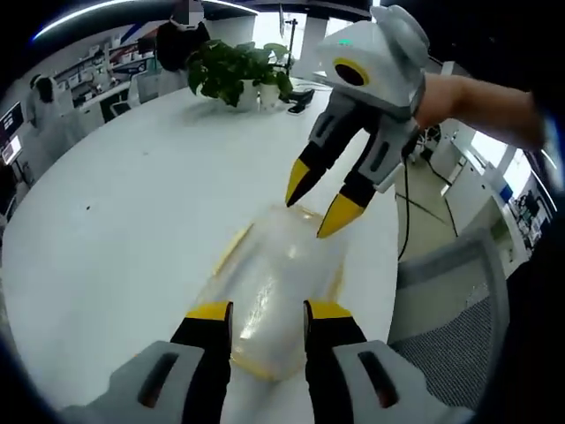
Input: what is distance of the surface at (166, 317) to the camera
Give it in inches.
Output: 6.9
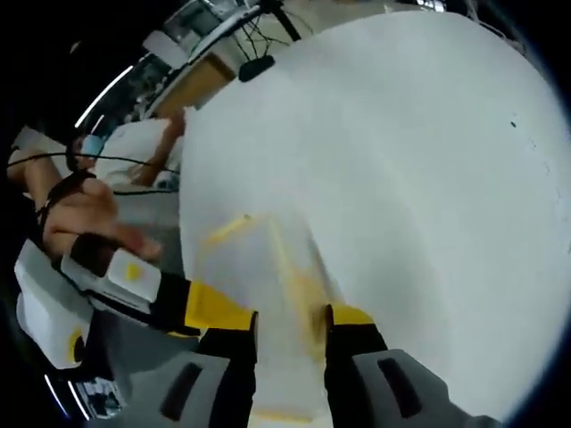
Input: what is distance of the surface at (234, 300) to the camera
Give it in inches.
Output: 8.9
